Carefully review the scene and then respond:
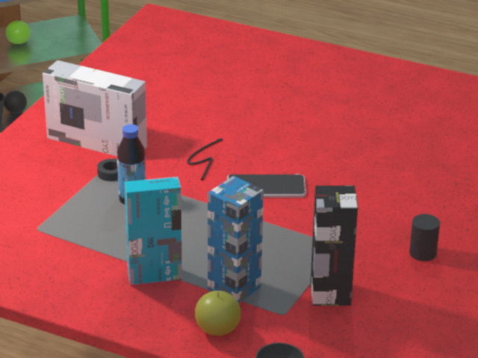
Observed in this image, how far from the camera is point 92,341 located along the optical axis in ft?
8.120

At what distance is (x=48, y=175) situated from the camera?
9.431ft

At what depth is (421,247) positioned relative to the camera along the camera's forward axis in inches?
103.74

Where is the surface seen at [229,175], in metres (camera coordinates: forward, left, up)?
(2.867, 0.019, 0.007)

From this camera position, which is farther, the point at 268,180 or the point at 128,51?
the point at 128,51

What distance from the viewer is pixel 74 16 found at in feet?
13.760

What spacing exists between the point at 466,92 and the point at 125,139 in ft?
2.791

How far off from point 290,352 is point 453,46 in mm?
2711

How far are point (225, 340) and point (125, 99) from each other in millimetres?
617

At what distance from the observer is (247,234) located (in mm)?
2477

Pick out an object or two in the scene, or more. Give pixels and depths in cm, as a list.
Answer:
- box (234, 238): 246.0 cm

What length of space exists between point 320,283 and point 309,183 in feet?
1.285

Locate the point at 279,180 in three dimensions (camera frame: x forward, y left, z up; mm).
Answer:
(2854, -80, -4)

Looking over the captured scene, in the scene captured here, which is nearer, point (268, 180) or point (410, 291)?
point (410, 291)

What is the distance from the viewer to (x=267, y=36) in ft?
11.063

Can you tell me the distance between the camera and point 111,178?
9.361ft

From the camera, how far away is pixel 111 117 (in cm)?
288.8

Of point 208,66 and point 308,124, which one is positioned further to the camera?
point 208,66
